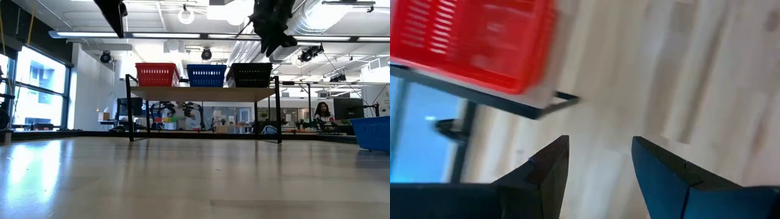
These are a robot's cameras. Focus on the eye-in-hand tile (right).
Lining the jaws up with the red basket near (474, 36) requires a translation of 5.8 inches to the left and 2.3 inches up.
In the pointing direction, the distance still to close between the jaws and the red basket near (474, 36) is 6.2 inches.
